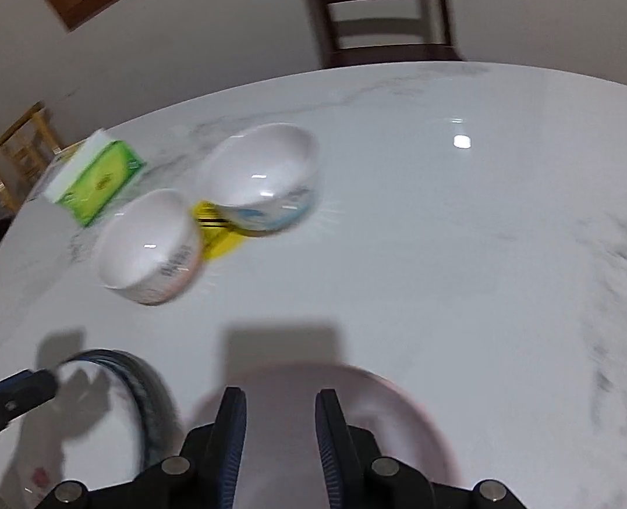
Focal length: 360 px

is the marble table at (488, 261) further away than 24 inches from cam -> Nope.
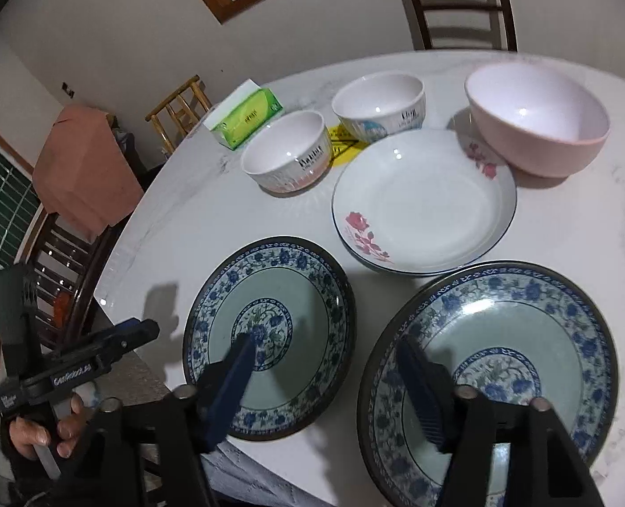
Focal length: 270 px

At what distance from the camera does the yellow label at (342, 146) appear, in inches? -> 13.7
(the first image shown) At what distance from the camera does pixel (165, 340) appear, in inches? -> 11.9
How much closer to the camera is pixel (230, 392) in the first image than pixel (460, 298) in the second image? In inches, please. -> 2.7
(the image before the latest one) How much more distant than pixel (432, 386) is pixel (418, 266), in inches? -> 2.3
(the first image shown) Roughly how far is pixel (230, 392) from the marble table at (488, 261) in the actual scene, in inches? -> 9.5
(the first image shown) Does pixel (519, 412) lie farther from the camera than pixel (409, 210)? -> Nope.
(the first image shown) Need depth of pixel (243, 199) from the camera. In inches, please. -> 14.2
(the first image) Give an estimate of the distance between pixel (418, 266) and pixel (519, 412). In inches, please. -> 5.5
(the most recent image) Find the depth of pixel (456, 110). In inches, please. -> 11.6
